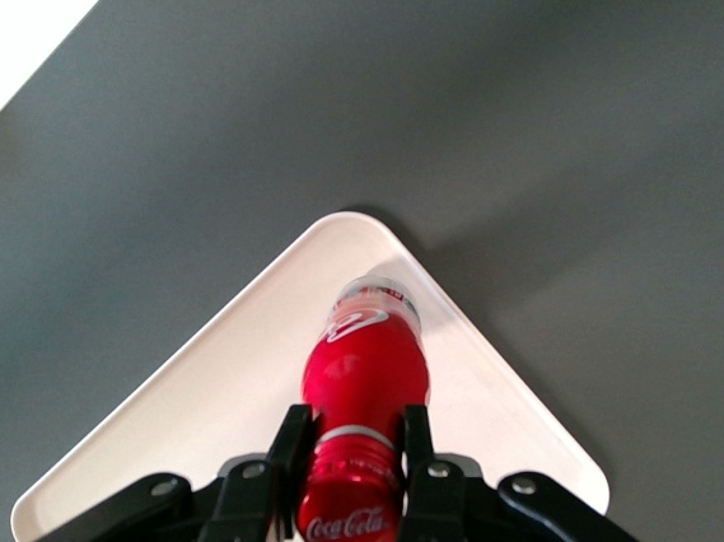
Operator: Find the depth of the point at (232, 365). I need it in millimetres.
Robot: Estimated at 309mm.
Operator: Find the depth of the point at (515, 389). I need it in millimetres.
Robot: Estimated at 285mm.
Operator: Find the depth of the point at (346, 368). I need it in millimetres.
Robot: Estimated at 157mm.
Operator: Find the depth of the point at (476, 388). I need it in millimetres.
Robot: Estimated at 288mm.
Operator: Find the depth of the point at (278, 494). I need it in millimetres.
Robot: Estimated at 112mm.
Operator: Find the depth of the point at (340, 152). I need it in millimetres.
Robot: Estimated at 284mm.
